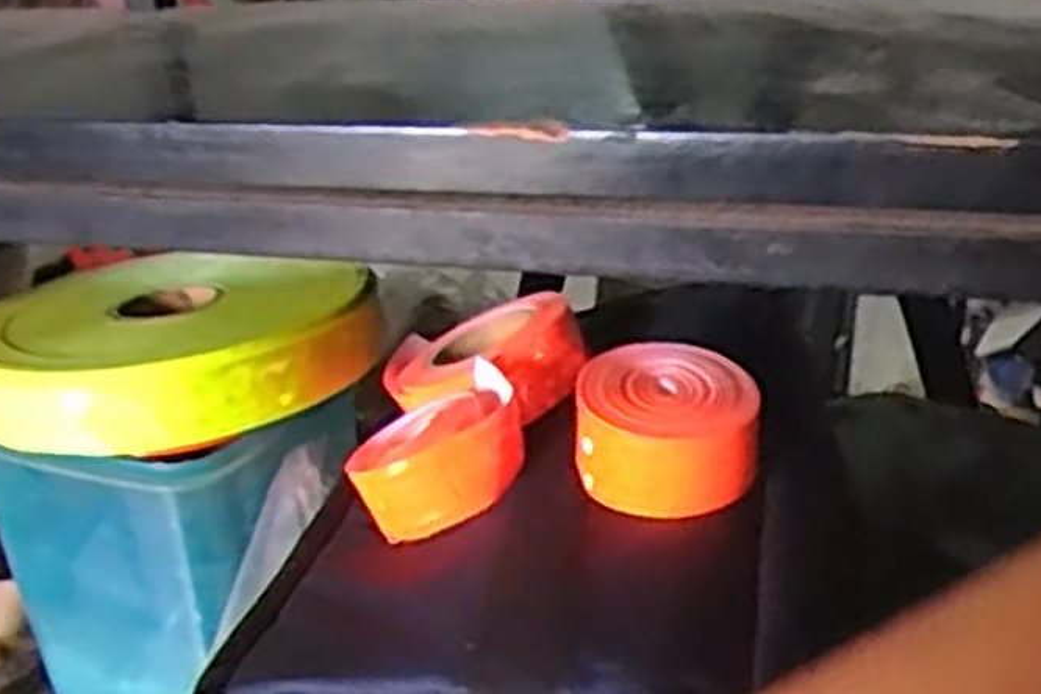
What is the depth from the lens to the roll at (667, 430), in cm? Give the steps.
Opposite edges: (573, 431), (759, 430)
Physical span across the line of sight: about 5.6 cm
Span in the image = sqrt((759 - 573)^2 + (431 - 430)^2) = 186 px
Focal length: about 1240 px
Depth = focal length * physical span / span in the image = 1240 * 5.6 / 186 = 37.3 cm
